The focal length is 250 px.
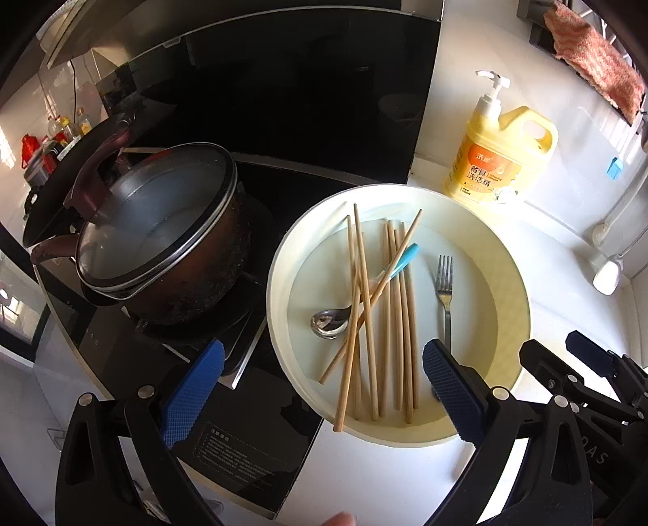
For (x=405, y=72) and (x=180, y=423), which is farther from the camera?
(x=405, y=72)

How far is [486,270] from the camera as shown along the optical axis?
11.02 inches

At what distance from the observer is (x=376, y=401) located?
8.51 inches

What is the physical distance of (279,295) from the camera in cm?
24.5

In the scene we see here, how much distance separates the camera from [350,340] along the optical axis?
8.27 inches

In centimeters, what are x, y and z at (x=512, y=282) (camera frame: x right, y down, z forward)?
(22.6, 1.4, 23.6)

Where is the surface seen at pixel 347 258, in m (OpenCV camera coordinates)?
(0.028, -0.015, 0.299)

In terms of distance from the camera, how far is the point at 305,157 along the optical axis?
0.405 metres

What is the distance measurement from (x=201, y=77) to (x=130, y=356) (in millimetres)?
482

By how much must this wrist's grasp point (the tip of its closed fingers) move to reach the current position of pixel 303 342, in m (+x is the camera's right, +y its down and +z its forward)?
(-0.021, 0.039, 0.117)

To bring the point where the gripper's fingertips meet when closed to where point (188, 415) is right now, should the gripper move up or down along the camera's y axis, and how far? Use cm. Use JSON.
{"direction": "down", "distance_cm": 1.7}

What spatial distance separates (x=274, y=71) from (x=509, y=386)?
492mm

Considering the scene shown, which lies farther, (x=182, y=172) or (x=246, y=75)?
(x=246, y=75)

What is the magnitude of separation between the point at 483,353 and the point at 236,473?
313 mm

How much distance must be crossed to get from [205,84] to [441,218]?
1.535 feet

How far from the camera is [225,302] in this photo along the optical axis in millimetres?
242

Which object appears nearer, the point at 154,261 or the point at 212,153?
the point at 154,261

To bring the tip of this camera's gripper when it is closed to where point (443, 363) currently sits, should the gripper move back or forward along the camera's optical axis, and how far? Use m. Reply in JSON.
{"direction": "back", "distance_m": 0.042}

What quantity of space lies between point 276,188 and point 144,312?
0.294 metres

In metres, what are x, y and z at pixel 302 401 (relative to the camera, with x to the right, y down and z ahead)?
(-0.023, 0.139, 0.239)

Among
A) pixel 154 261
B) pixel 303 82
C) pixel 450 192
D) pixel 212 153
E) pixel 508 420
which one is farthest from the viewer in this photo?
pixel 450 192

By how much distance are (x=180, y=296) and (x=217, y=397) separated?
13.6cm

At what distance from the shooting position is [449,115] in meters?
0.309

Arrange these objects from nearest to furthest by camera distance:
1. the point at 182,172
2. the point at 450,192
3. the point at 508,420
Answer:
the point at 508,420
the point at 182,172
the point at 450,192

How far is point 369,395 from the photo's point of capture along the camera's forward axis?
0.721ft

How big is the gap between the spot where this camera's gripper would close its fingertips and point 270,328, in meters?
0.083

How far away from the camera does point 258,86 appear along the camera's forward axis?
30.8cm
